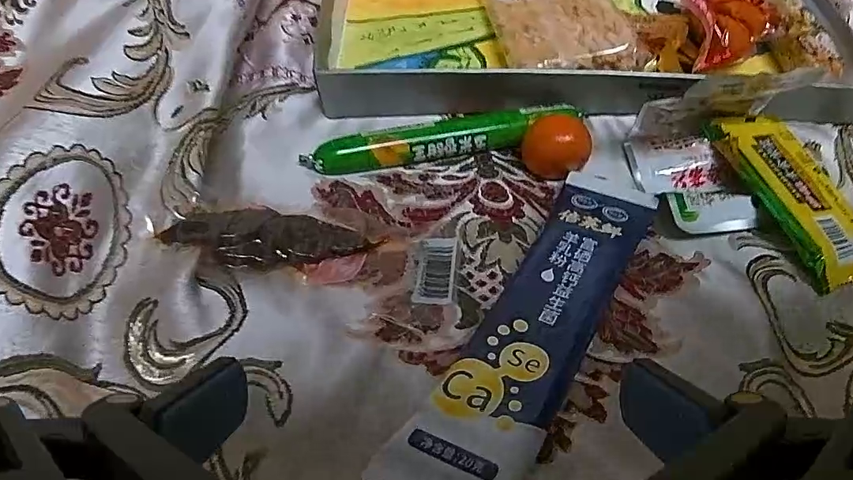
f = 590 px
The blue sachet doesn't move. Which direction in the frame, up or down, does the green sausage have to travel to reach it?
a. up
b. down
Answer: b
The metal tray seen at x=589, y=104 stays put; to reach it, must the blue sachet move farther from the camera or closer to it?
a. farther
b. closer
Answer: a
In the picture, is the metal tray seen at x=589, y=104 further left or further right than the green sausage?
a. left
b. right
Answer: b
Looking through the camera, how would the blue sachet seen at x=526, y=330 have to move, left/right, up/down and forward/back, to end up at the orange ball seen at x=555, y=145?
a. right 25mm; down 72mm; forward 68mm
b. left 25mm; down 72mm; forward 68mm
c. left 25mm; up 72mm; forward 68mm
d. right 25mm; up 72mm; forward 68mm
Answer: d
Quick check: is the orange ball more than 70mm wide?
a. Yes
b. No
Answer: b
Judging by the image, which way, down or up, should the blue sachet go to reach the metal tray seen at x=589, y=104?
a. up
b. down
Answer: a
